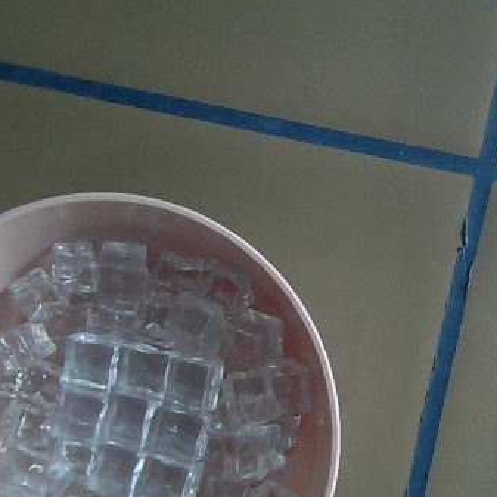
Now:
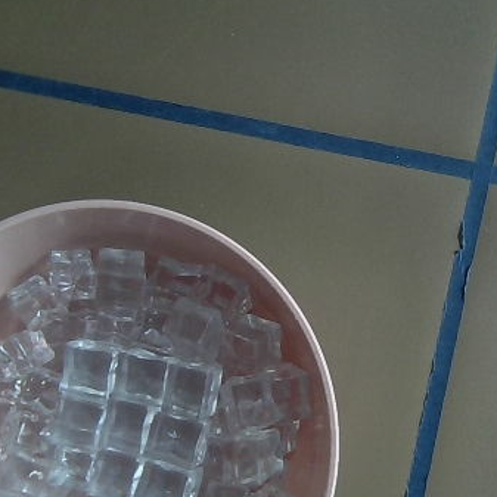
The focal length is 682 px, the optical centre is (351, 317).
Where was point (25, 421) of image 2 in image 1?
[26, 414]
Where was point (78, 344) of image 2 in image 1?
[80, 337]
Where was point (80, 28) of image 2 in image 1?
[84, 22]
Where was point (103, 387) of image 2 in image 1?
[104, 380]
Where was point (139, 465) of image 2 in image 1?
[139, 459]
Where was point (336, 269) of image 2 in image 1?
[339, 265]
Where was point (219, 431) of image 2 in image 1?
[219, 426]
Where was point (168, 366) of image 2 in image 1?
[170, 360]
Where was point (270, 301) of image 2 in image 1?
[272, 296]
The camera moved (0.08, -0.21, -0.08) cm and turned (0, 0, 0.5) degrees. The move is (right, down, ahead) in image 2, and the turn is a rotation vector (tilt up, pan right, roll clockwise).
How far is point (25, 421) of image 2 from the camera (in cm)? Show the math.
In image 1: (26, 414)
Lens distortion: small
With the camera's turn undone = (26, 414) rotated by (0, 0, -0.5) degrees = (27, 417)
Shift in y = 417 − 421 = -4 px, too small to triangulate
Depth ≈ 33.1 cm
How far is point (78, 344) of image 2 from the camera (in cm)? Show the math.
In image 1: (80, 337)
Lens distortion: small
With the camera's turn undone = (80, 337) rotated by (0, 0, -0.5) degrees = (80, 339)
Shift in y = 339 − 344 = -5 px, too small to triangulate
Depth ≈ 32.3 cm
